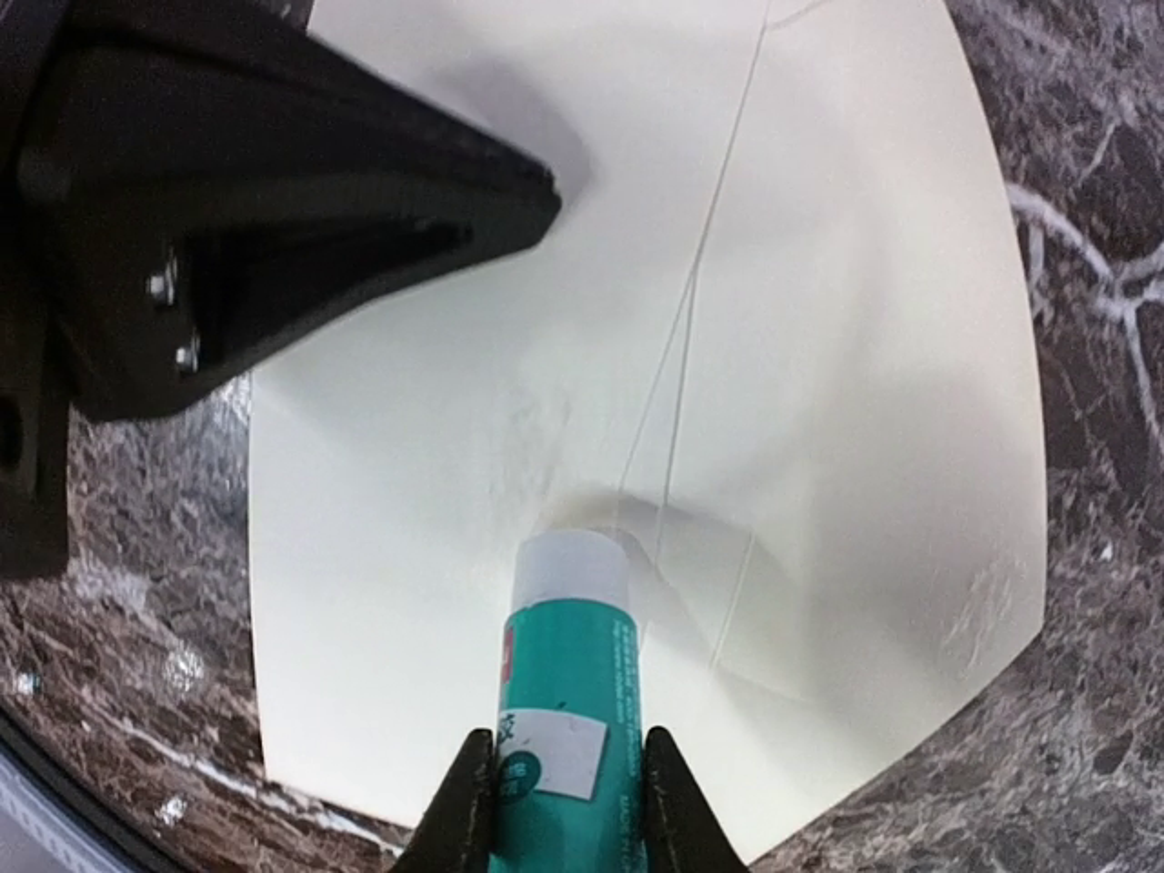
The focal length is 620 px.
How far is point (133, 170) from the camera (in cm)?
4.8
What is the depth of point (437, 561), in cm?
12.7
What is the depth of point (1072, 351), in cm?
10.2
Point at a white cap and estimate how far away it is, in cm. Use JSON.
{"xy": [564, 564], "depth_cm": 10.2}
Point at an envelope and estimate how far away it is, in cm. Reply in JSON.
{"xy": [753, 364], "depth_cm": 11.1}
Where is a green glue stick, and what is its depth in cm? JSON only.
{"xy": [568, 722], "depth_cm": 8.1}
